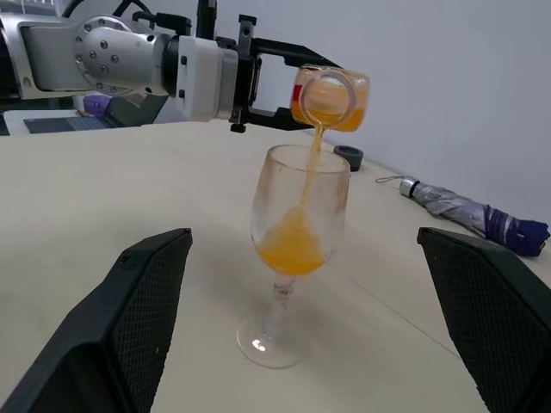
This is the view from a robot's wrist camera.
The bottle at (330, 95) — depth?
0.238m
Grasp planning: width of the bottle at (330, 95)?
0.055m
